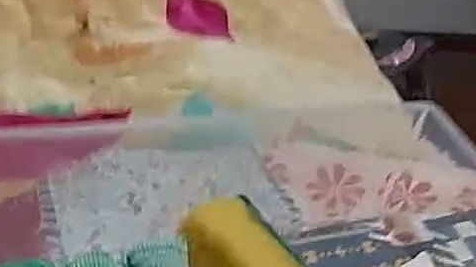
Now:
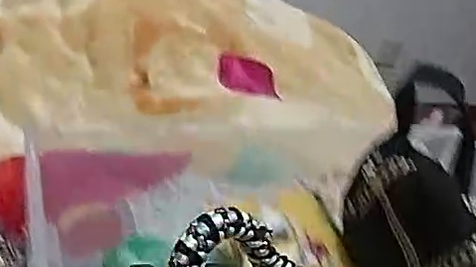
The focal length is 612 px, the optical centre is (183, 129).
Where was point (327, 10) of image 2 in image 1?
out of view
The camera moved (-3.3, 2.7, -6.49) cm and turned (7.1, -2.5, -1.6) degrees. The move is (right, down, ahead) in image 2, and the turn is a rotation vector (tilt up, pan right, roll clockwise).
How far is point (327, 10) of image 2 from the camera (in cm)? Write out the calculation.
Same point in image 1: out of view, so can't triangulate
Depth ~ 182.5 cm
